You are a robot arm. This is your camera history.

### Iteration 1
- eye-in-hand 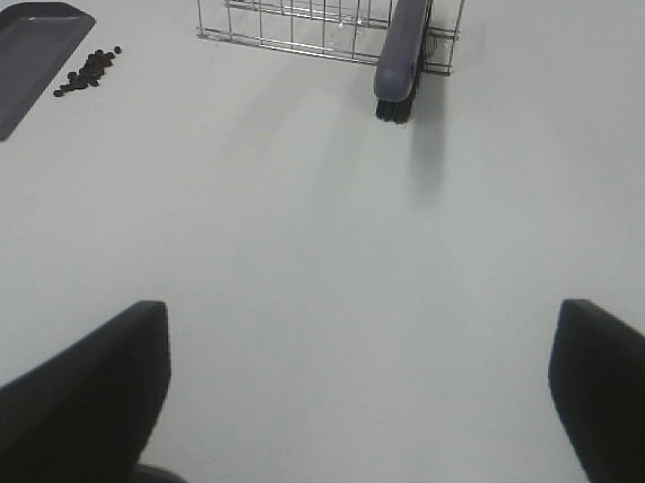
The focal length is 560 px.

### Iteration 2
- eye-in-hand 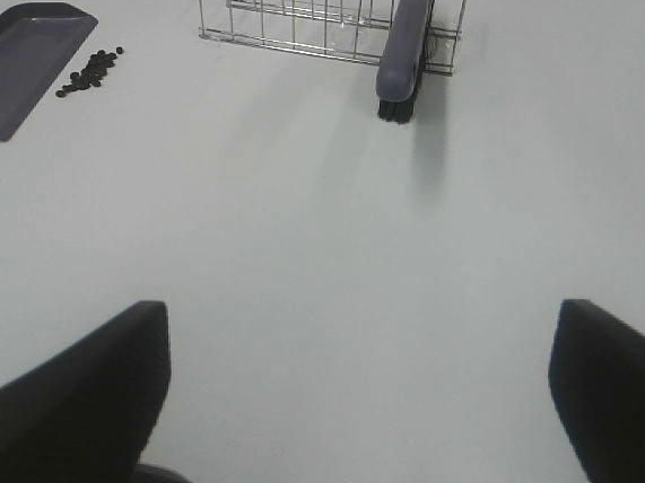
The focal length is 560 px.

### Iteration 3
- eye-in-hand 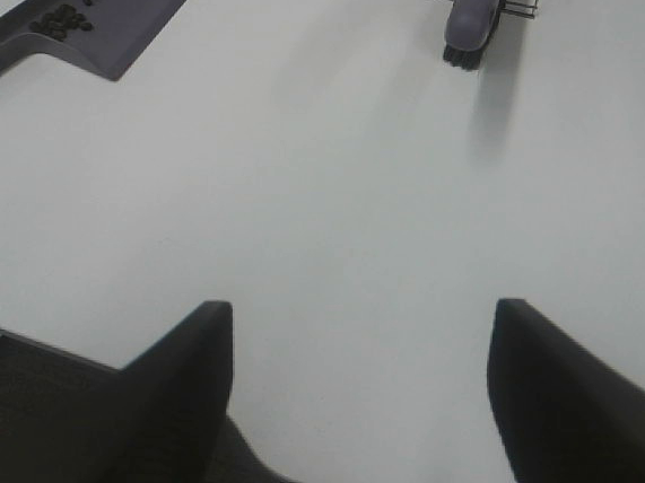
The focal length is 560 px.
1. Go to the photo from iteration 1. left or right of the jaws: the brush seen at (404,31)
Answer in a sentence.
With respect to the fingers, the brush seen at (404,31) is located on the right.
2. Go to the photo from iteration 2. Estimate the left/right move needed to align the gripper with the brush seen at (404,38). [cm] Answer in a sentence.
The lateral offset of the brush seen at (404,38) from the gripper fingertips is 4.5 centimetres right.
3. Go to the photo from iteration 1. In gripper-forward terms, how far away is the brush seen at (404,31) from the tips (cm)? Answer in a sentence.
For the fingertips to be even with the brush seen at (404,31), the arm must advance 41.0 centimetres.
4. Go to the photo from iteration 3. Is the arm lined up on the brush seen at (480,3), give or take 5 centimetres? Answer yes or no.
no
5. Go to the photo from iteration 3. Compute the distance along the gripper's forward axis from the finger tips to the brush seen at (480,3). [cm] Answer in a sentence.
The brush seen at (480,3) lies ahead of the gripper tips, along the gripper axis, by 32.5 centimetres.
